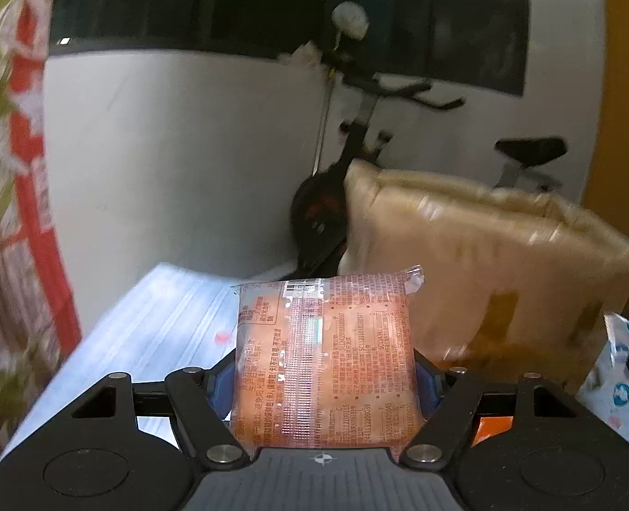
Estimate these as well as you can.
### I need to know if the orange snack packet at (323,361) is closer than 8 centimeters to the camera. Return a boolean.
False

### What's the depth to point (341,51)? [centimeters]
151 centimeters

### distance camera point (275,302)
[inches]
5 inches

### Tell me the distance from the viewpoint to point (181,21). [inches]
39 inches

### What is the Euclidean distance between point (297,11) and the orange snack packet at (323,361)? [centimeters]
177 centimeters

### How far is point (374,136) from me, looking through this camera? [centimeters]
123 centimeters

